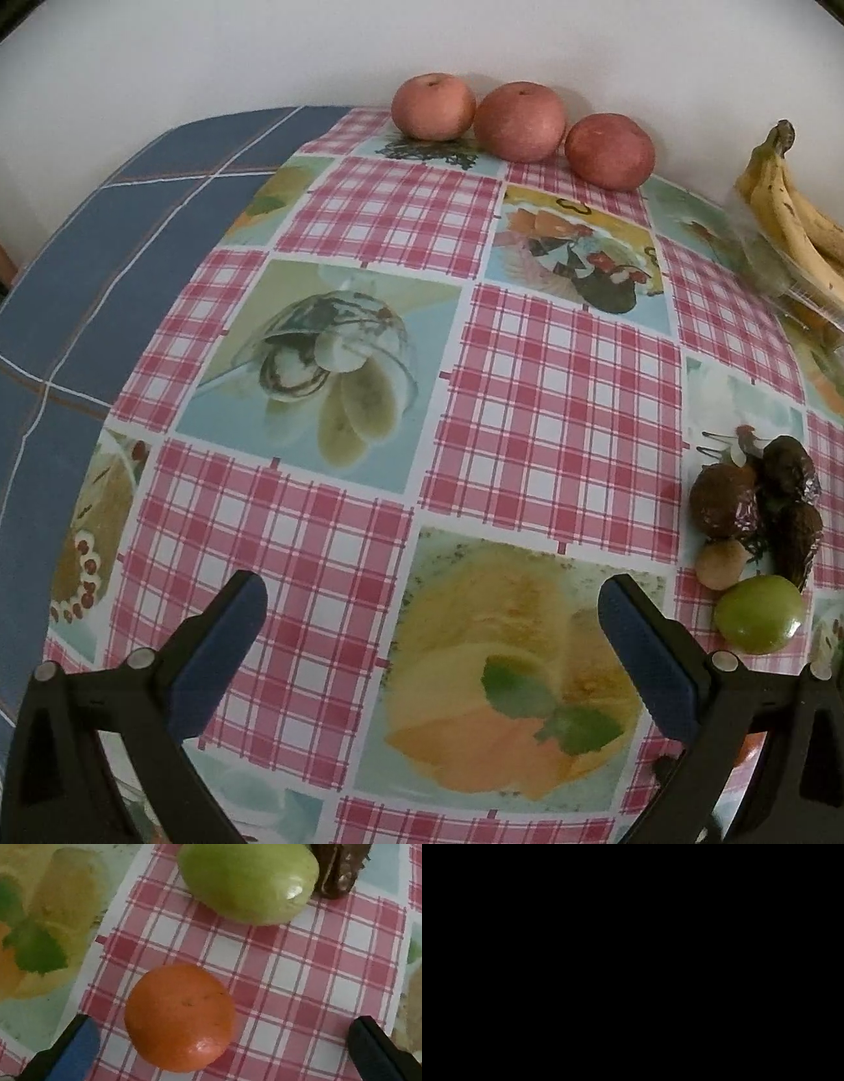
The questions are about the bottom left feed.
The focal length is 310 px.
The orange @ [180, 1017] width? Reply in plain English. 3.5 cm, roughly.
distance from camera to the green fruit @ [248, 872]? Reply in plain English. Roughly 10.1 cm from the viewpoint.
